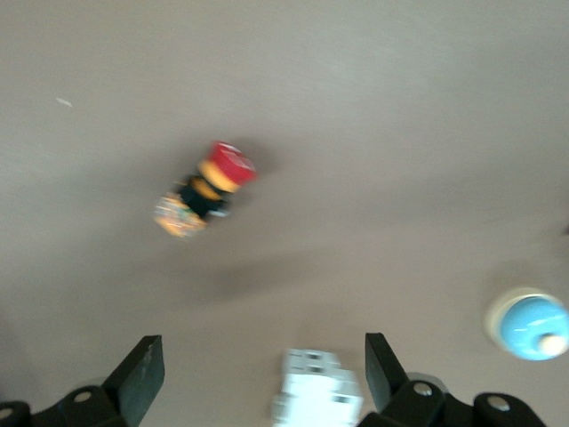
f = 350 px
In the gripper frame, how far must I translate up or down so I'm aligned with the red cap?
8.3 cm up
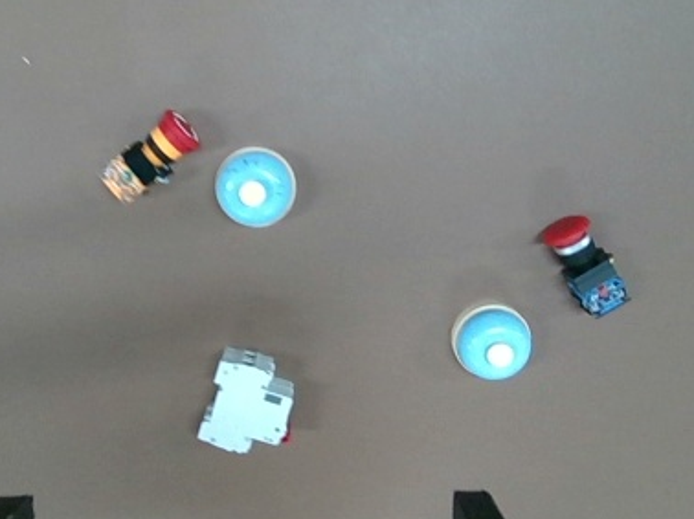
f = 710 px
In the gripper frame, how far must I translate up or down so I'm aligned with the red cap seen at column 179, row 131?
10.5 cm up
